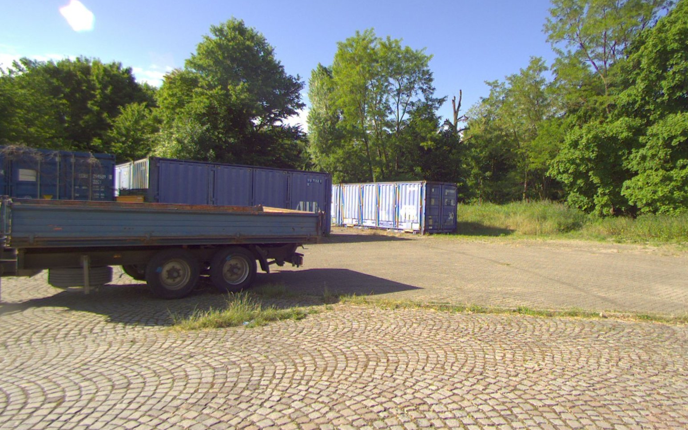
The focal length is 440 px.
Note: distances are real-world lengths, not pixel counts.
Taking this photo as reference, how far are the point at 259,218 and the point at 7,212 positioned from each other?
3349 mm

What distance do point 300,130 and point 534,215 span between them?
1703 centimetres

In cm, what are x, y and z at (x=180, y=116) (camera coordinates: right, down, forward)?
(-1120, -648, 3034)

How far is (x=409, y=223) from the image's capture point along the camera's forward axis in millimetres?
22379

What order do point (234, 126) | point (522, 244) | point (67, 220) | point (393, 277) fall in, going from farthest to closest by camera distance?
point (234, 126)
point (522, 244)
point (393, 277)
point (67, 220)

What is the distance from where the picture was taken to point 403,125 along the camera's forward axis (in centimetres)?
3958

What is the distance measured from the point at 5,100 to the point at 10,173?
1033 inches

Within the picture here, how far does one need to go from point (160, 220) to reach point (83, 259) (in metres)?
1.08

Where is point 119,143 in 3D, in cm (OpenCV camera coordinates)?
(-1620, -495, 3214)

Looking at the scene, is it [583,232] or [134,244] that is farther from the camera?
[583,232]

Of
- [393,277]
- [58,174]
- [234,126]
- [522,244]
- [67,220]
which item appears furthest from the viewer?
[234,126]

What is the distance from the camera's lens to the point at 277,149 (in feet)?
115

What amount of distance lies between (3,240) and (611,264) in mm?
12661

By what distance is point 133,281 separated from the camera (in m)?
7.72

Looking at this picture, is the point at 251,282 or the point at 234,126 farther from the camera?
the point at 234,126

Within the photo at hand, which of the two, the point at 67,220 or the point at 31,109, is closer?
the point at 67,220

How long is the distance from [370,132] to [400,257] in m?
32.8

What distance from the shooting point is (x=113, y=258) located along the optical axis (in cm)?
672

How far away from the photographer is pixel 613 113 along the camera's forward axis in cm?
3017

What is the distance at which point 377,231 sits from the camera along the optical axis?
1996 cm

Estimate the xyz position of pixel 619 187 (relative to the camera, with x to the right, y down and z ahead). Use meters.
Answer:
(17.27, -1.68, 26.80)

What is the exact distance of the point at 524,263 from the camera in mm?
11267

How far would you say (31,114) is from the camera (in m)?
32.3
